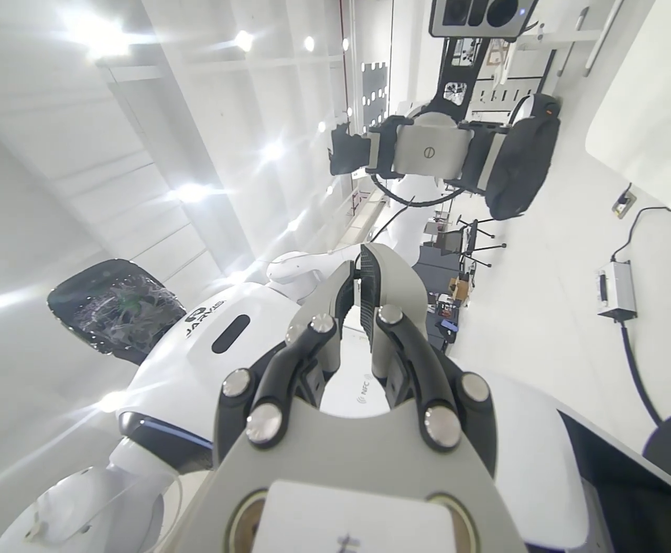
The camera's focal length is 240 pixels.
Checking the surface at (584, 452) against the surface at (119, 144), the one with less depth is the surface at (584, 452).
The surface at (119, 144) and the surface at (291, 404) are 449 centimetres apart.
From the viewpoint, the surface at (530, 100) is farther than the surface at (291, 404) by approximately 215 centimetres.
Of the surface at (288, 406) and the surface at (102, 394), the one in front from the camera's view is the surface at (288, 406).
The surface at (141, 161) lies at roughly 321 centimetres from the camera.
